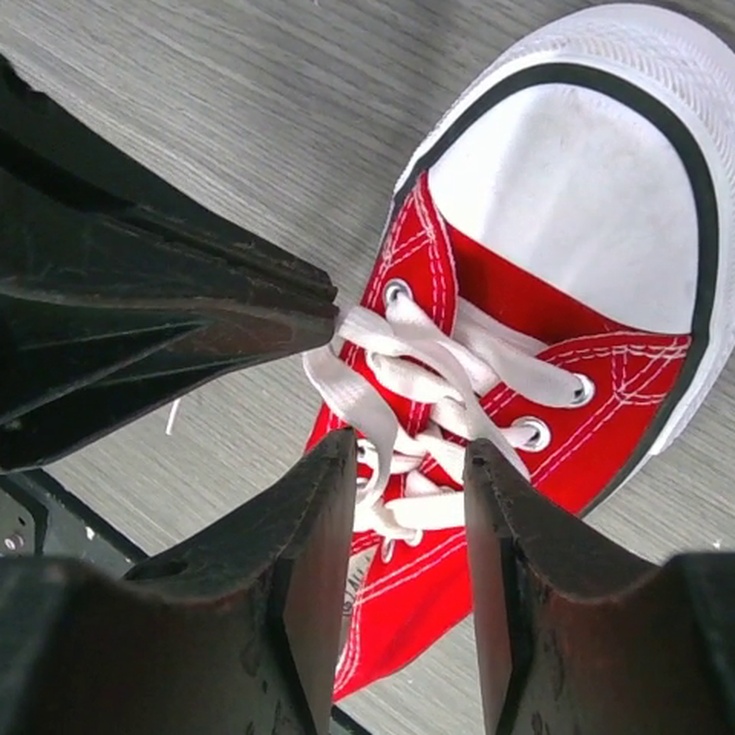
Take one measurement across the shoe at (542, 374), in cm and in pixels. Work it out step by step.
Actual size ≈ 8.3 cm
Edge pixels: (369, 281), (668, 442)
Size in the image = sqrt((668 - 369)^2 + (442 - 281)^2) = 340 px
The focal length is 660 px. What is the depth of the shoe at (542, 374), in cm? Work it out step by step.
Distance = focal length * actual size / size in the image = 660 * 8.3 / 340 = 16.1 cm
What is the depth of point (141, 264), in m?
0.11
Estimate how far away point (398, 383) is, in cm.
16.6
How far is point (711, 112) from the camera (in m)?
0.12
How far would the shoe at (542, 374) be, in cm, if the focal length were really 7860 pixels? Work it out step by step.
Distance = focal length * actual size / size in the image = 7860 * 8.3 / 340 = 191.9 cm
